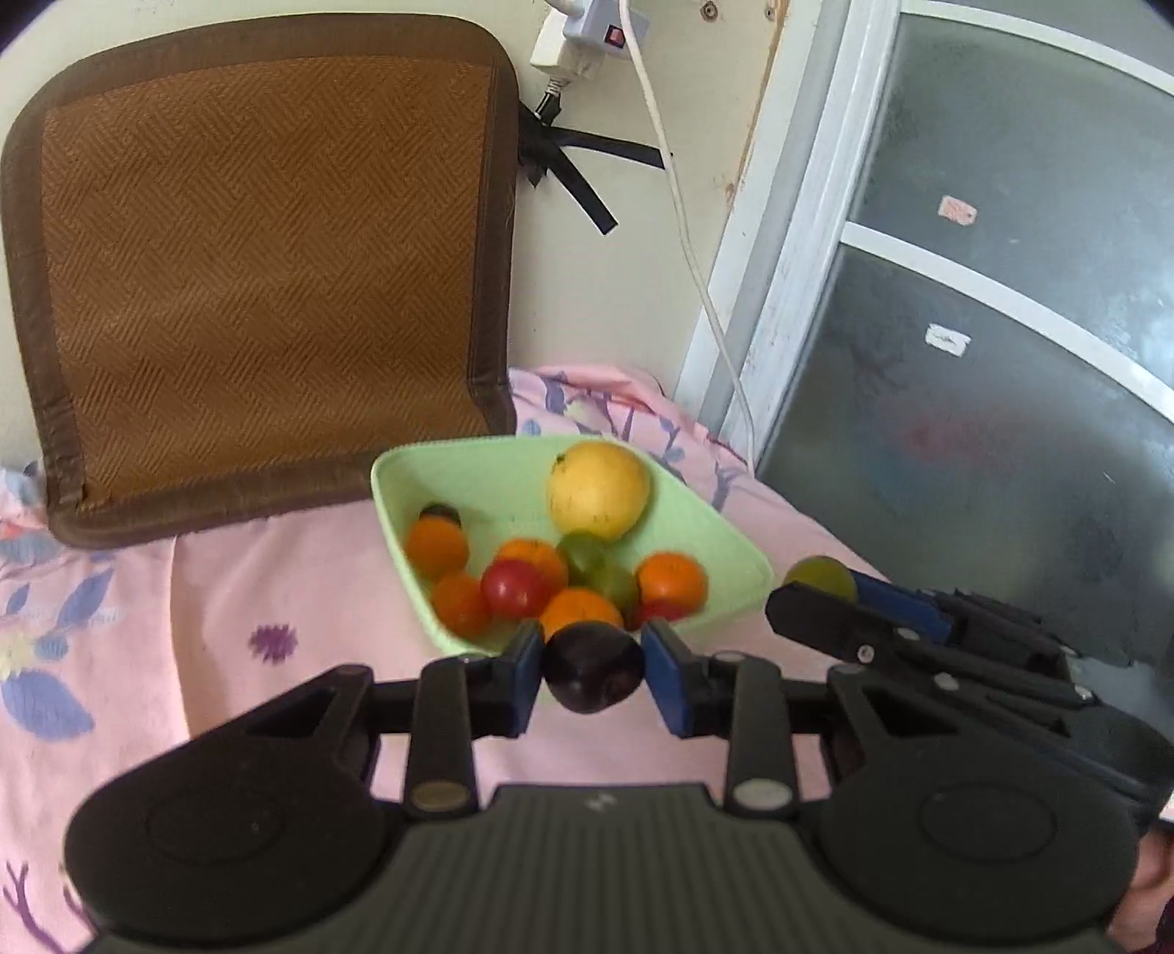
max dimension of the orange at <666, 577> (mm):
39
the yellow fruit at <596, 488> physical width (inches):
2
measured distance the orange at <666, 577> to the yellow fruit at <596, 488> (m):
0.06
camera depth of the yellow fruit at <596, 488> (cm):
31
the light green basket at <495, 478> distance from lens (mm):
332
